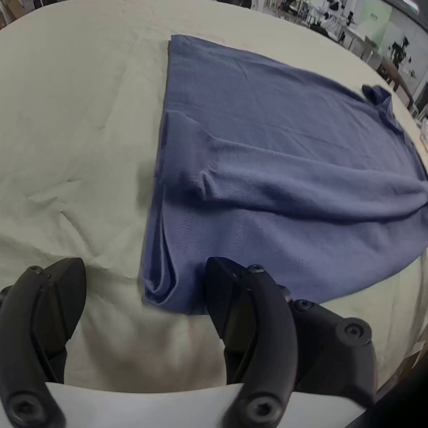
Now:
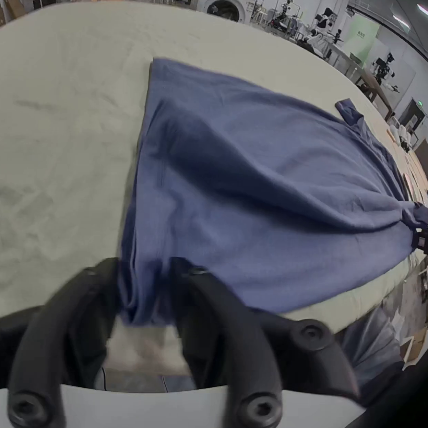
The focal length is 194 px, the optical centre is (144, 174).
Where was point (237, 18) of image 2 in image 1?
[249, 4]
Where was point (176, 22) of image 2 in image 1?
[186, 12]
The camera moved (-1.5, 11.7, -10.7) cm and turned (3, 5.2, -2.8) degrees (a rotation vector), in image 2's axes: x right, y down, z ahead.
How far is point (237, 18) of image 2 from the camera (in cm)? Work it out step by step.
Match in image 1: (249, 4)
Lens distortion: too large to triangulate
Estimated depth ≈ 146.6 cm
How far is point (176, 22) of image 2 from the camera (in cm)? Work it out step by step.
Match in image 1: (186, 12)
Lens distortion: too large to triangulate
Estimated depth ≈ 46.7 cm
